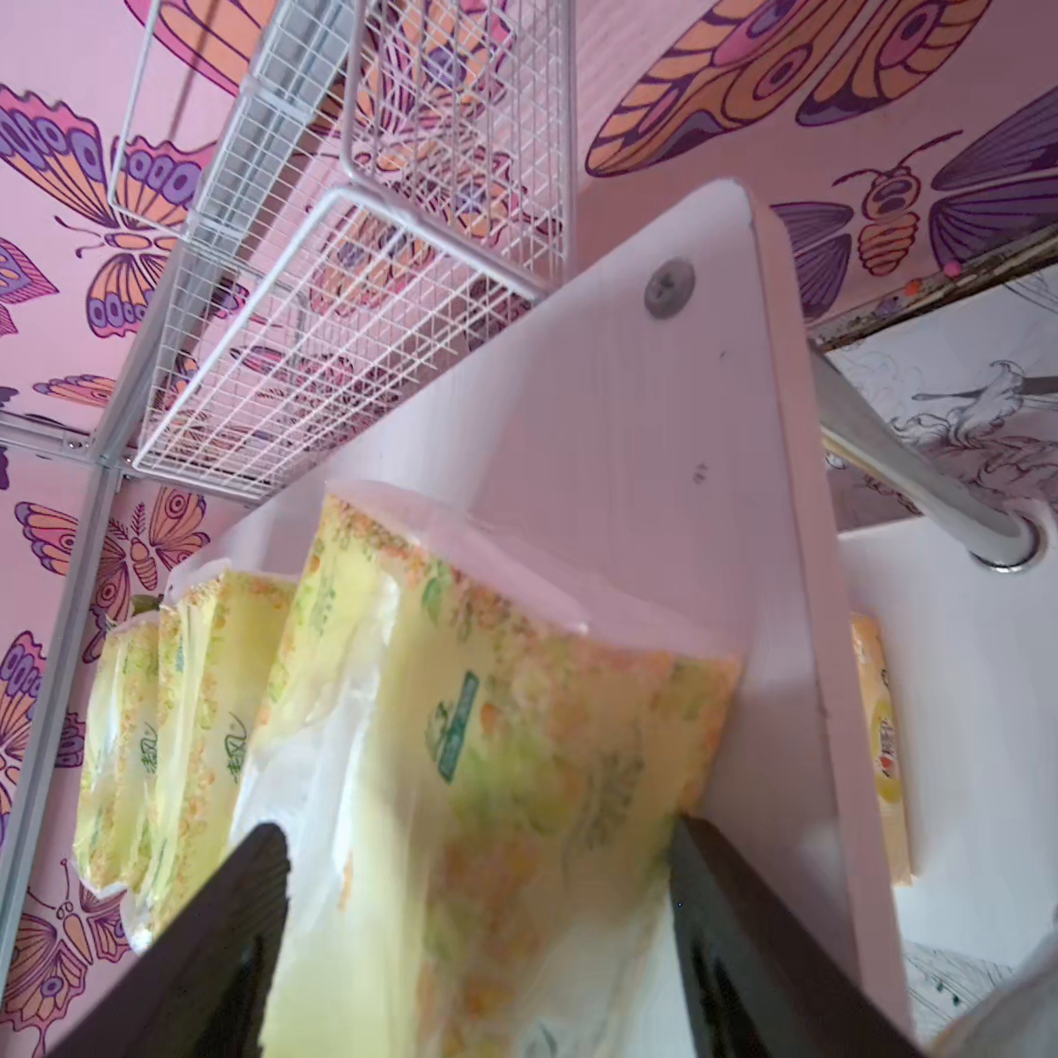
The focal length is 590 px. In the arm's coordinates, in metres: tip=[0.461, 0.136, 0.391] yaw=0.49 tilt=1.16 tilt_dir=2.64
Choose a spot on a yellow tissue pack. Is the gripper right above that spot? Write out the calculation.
Yellow tissue pack: pixel (473, 945)
Where the gripper would land: (483, 857)
Gap right in the image ~ 0.002 m
Gap up in the image ~ -0.010 m
Image right, in the arm's axes = (cos(yaw), sin(yaw)) = (cos(0.49), sin(0.49)) = (0.882, 0.471)
Image up, in the arm's axes = (-sin(yaw), cos(yaw)) = (-0.471, 0.882)
Move = gap right * image right + gap up * image up = 0.002 * (0.882, 0.471) + (-0.010) * (-0.471, 0.882) = (0.006, -0.008) m
Goal = tip + move = (0.461, 0.136) + (0.006, -0.008) = (0.467, 0.128) m
Length of the move = sqrt(0.006**2 + (-0.008)**2) = 0.010 m
Lined up (within 0.02 m)? 0.010 < 0.02, so yes
